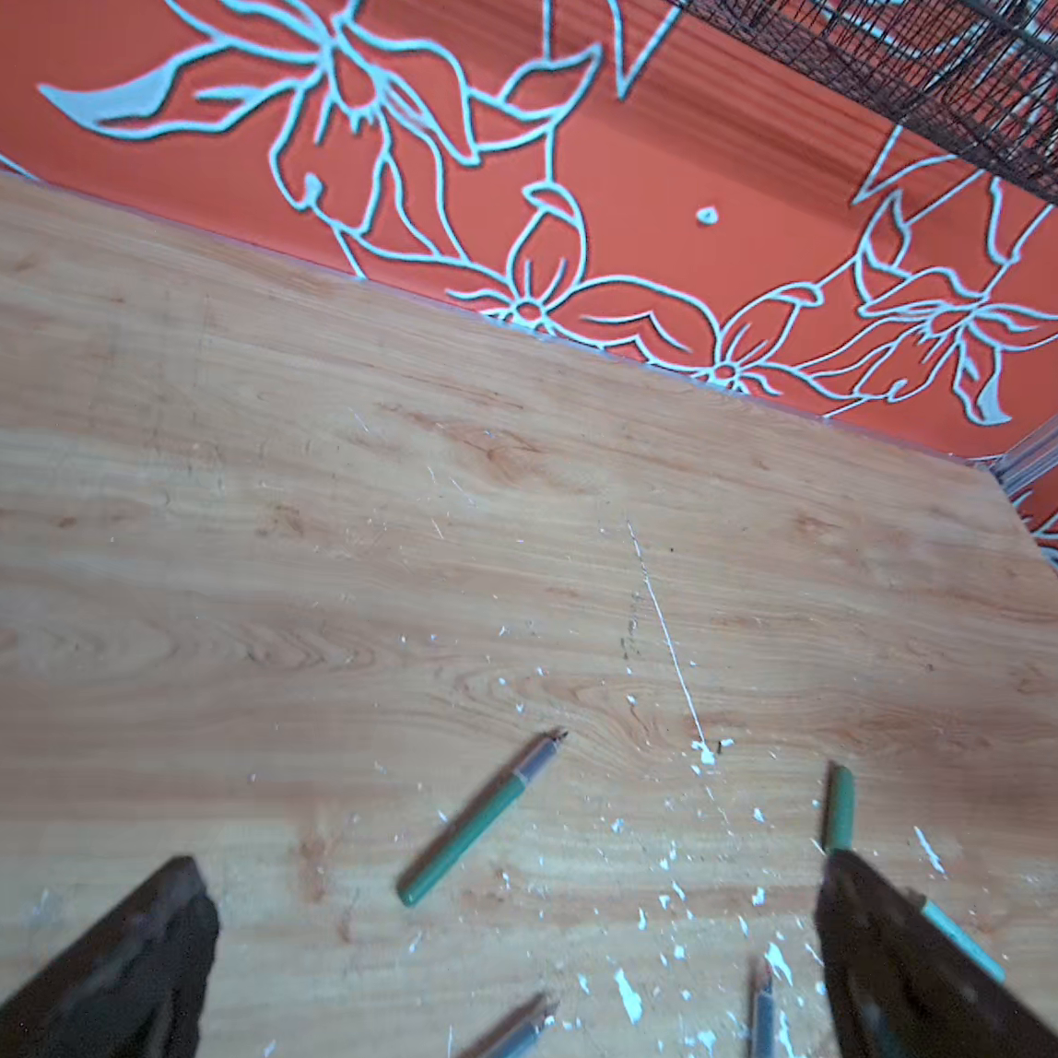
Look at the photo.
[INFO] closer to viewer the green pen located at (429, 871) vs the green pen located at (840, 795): The green pen located at (429, 871)
